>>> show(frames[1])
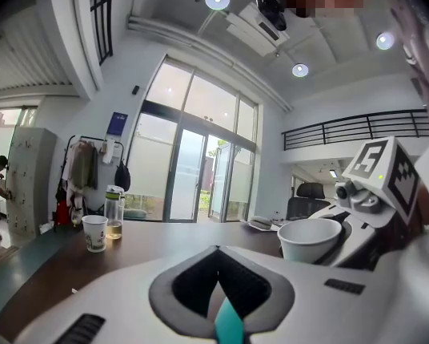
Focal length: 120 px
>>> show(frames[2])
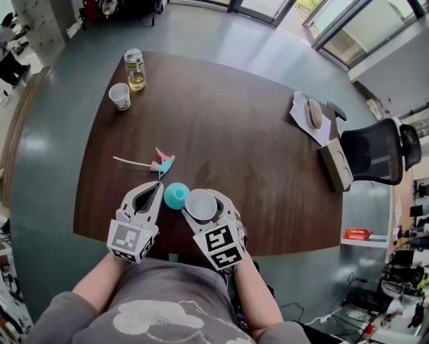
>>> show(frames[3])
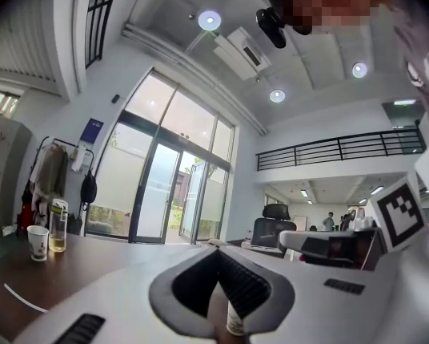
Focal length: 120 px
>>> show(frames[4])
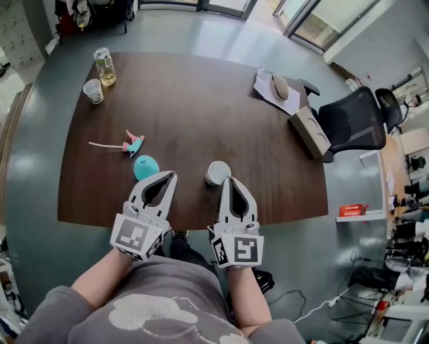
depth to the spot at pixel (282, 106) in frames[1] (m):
4.21
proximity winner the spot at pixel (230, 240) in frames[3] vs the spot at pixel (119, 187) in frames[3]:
spot at pixel (119, 187) in frames[3]
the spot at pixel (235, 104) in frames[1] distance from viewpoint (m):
3.73
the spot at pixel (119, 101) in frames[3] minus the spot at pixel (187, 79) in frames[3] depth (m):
-1.17
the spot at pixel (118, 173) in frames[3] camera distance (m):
2.10
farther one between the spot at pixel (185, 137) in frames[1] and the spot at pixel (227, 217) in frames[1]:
spot at pixel (227, 217) in frames[1]
